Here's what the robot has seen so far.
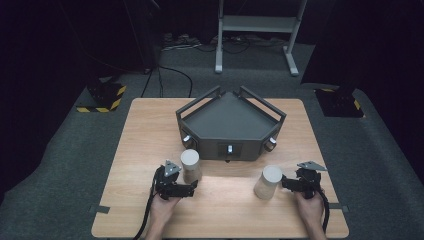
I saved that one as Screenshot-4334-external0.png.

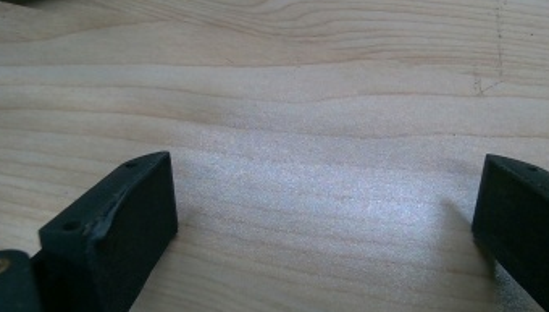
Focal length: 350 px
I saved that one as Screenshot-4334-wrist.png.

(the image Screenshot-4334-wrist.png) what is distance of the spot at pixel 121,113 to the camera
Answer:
Depth: 127 mm.
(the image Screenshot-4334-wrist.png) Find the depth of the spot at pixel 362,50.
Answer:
It's 132 mm away.
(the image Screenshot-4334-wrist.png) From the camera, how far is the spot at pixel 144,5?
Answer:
The spot at pixel 144,5 sits about 150 mm away.
